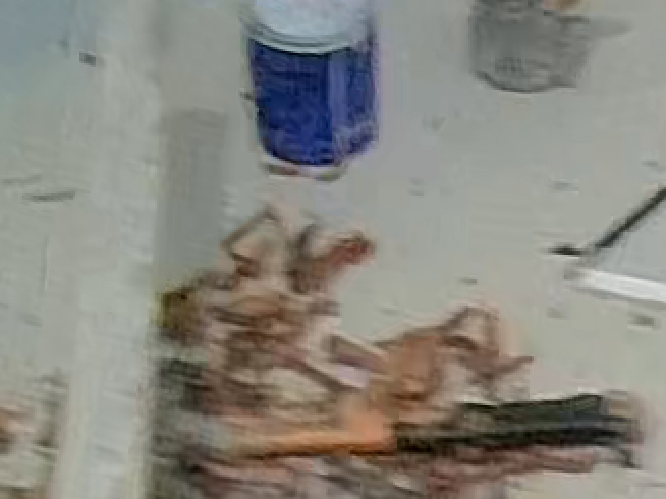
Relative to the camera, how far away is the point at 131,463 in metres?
0.535

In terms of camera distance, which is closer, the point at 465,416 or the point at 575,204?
the point at 465,416

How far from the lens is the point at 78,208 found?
38.49 inches

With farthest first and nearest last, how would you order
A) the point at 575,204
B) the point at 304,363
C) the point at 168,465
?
1. the point at 575,204
2. the point at 304,363
3. the point at 168,465

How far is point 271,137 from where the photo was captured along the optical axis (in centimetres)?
101.4

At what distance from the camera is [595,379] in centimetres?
84.1

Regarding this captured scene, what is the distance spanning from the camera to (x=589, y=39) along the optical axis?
105.6cm

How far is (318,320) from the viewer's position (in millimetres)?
906

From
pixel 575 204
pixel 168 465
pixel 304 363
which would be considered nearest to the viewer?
pixel 168 465

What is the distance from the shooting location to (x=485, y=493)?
2.604 feet

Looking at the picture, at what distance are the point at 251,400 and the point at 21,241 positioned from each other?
241mm

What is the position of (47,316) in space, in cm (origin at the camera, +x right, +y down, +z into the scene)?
(-20.0, 4.7, 89.1)

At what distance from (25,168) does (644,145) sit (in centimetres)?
51.4

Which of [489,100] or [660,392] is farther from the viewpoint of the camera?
[489,100]

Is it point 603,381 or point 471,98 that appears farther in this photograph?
point 471,98

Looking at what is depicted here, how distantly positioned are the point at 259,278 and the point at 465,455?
216 mm

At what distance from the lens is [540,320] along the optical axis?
90.1 cm

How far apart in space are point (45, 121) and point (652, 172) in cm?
50.7

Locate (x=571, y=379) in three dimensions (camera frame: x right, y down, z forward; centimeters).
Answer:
(16.1, 8.8, 84.2)

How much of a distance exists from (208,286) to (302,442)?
0.536ft

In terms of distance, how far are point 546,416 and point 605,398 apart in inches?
1.68

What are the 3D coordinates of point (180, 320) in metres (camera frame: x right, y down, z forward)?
(-0.110, 0.051, 0.908)

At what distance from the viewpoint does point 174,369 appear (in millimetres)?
861
